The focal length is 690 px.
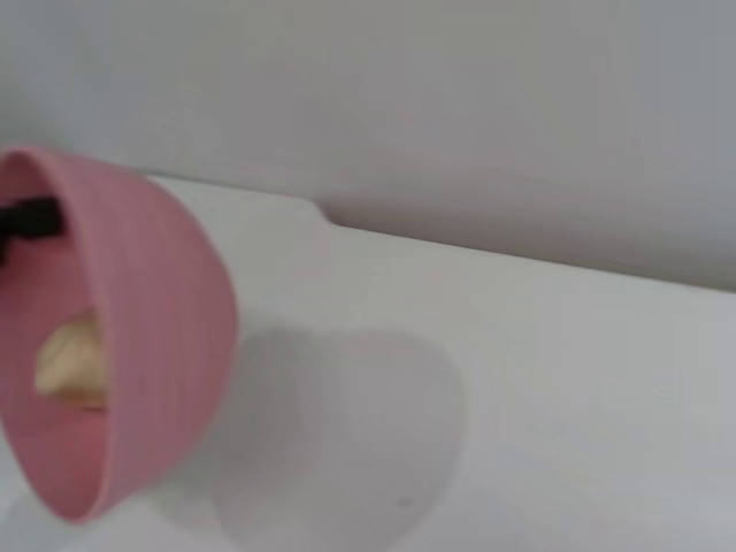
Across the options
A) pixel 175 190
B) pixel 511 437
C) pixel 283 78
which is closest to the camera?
pixel 511 437

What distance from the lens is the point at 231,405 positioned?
44.6 centimetres

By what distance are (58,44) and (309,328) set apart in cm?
37.2

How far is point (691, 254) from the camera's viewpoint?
0.432 metres

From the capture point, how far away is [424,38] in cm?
40.7

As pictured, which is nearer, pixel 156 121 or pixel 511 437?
pixel 511 437

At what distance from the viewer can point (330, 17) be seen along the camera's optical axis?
0.430 m

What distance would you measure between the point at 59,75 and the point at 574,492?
0.598m

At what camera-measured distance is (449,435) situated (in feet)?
1.223

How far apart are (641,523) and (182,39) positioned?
44.4cm

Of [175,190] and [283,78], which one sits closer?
[283,78]

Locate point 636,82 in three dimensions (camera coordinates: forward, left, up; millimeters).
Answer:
(361, -134, 101)

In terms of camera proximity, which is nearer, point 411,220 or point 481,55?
point 481,55

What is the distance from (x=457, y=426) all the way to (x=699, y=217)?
187mm

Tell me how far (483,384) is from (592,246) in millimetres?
141

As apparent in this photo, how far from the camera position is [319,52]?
46.0 centimetres

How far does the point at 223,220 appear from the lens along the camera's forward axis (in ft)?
2.052

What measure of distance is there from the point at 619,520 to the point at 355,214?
0.336 meters

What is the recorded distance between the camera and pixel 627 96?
37.0 centimetres

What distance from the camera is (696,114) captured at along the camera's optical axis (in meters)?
0.359

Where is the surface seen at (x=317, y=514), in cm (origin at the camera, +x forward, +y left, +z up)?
(36.4, 3.0, -12.3)

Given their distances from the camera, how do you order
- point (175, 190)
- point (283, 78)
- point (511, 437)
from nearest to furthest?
point (511, 437)
point (283, 78)
point (175, 190)

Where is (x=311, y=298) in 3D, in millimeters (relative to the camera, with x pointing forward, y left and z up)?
(498, 46, -15)
